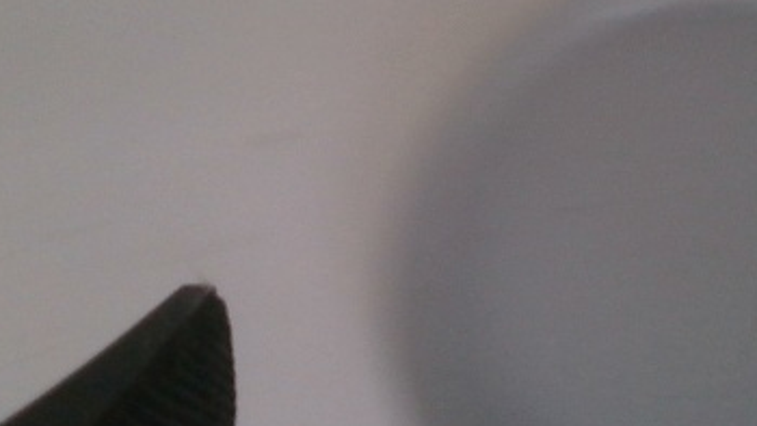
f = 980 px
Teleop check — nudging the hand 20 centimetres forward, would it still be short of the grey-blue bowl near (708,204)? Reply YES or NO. NO.
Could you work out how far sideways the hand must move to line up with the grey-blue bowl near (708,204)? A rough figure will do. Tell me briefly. Just about 7 centimetres to the right.
